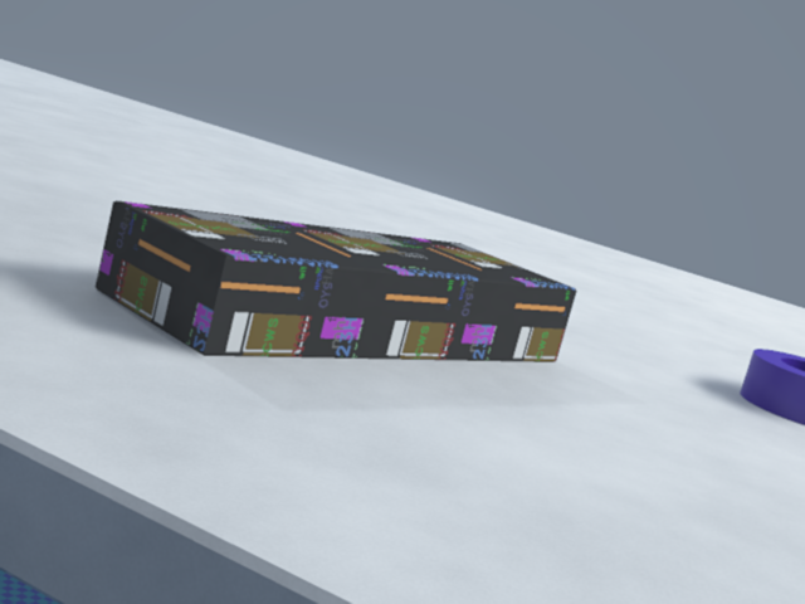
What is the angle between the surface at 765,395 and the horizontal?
90°

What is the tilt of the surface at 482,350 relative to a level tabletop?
90°

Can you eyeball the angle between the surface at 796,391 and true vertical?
0°

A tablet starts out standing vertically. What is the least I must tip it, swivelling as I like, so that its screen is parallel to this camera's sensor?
11°

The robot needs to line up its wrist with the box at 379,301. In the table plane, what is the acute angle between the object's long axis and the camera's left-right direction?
43°

